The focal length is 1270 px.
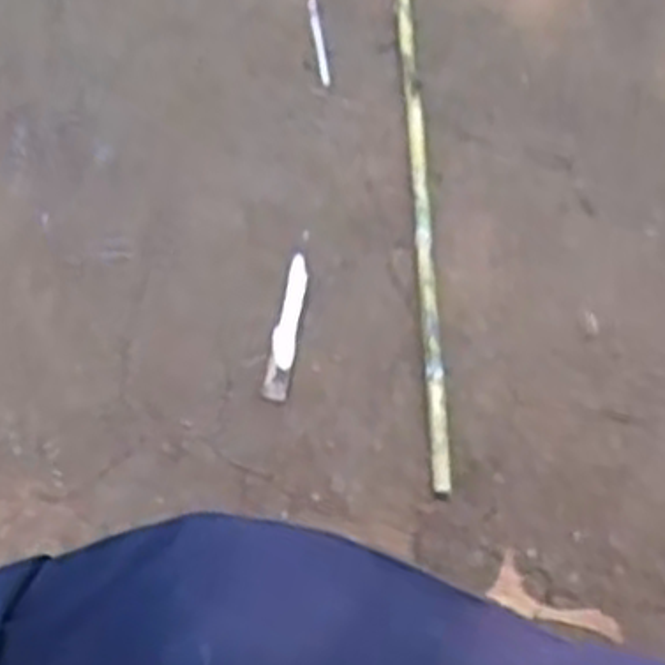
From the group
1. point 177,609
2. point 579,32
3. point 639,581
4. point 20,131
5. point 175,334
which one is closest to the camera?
point 177,609

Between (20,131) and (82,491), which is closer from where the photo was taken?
(82,491)

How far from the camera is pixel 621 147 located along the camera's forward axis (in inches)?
42.67

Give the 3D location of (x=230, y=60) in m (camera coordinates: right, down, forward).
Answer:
(-0.091, -0.240, 1.120)

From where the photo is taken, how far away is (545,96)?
1130mm

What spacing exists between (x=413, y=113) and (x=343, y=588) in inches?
26.78

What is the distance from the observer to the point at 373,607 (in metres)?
0.48

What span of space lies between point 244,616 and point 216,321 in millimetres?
446

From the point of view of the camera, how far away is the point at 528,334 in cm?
95.7

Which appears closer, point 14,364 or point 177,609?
point 177,609

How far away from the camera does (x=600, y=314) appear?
3.130ft

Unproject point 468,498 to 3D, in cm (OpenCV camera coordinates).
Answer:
(8.9, 10.9, 84.2)

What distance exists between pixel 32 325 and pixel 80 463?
129 millimetres

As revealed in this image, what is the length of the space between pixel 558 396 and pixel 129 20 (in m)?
0.52

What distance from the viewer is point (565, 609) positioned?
796 millimetres

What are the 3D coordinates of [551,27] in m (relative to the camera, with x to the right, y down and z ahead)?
(0.203, -0.283, 1.189)

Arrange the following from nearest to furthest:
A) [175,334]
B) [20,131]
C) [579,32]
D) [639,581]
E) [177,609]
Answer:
1. [177,609]
2. [639,581]
3. [175,334]
4. [20,131]
5. [579,32]

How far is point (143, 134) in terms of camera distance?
1047mm

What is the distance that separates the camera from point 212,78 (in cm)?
108.6

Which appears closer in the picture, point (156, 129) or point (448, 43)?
point (156, 129)

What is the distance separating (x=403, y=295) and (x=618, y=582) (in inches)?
10.55

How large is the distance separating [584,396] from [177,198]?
34.8 centimetres

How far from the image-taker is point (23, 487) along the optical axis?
817 millimetres
